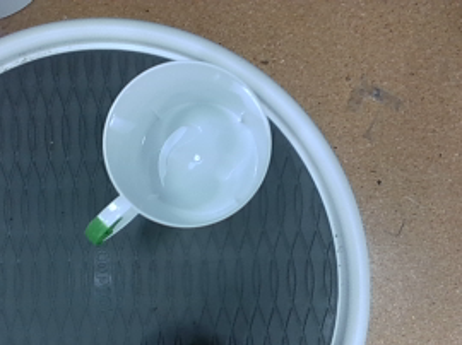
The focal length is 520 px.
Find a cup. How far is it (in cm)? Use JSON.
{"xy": [187, 139], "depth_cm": 29.2}
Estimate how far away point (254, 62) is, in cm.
48.1
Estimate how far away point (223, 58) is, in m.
0.295
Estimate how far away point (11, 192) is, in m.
0.312
